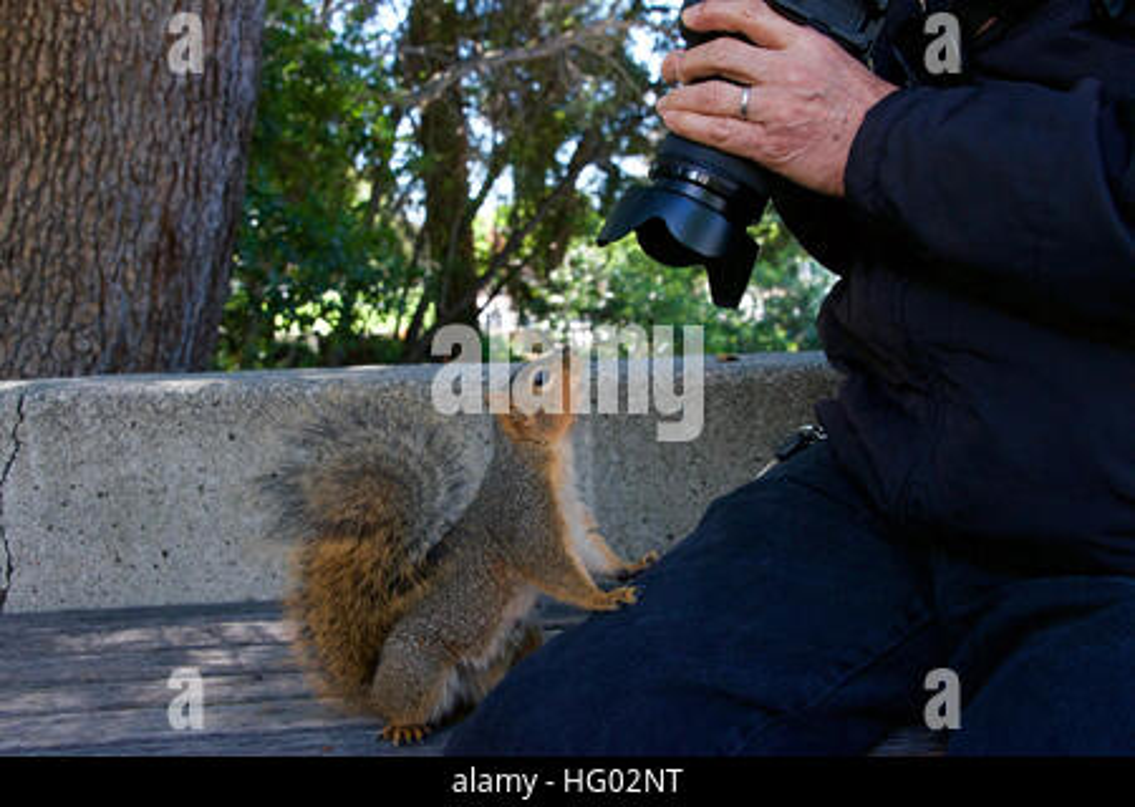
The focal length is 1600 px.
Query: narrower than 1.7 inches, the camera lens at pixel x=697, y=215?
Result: No.
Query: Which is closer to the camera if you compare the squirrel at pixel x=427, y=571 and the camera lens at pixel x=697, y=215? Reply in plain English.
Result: Of the squirrel at pixel x=427, y=571 and the camera lens at pixel x=697, y=215, the camera is closer to the camera lens.
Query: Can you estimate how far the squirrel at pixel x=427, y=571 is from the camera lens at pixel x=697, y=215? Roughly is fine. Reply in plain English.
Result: distance from the camera lens at pixel x=697, y=215 to the squirrel at pixel x=427, y=571 is roughly 37 centimetres
